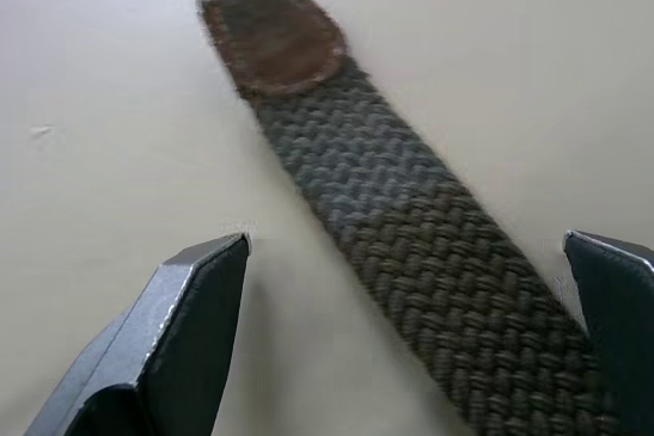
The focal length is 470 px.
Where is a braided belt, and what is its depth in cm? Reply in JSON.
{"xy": [408, 245], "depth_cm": 9.3}
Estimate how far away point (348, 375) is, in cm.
9.6
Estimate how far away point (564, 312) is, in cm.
8.8
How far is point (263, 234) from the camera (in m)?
0.12
